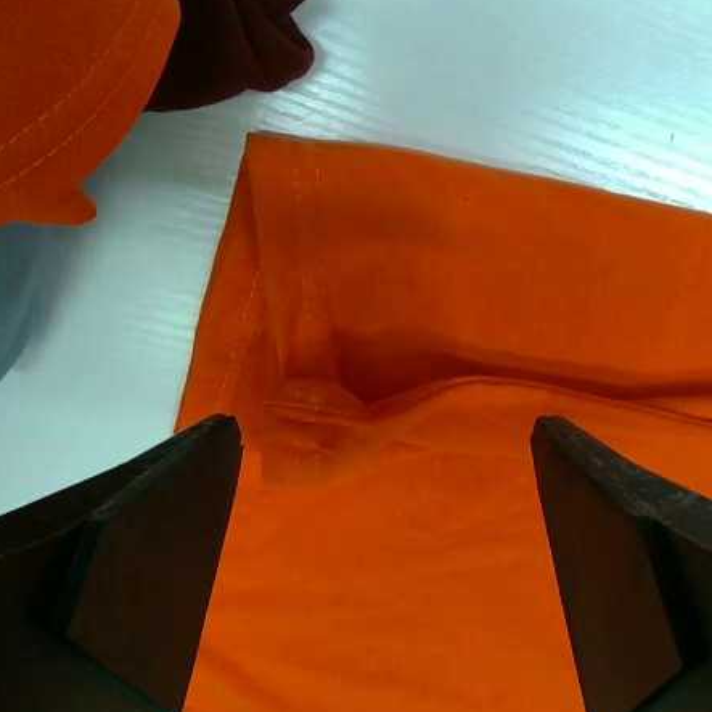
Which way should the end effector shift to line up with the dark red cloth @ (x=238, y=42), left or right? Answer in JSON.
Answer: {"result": "left"}
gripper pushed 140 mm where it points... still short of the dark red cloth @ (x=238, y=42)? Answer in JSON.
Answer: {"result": false}
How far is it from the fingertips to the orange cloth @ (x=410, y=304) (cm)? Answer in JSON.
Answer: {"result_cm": 6.8}
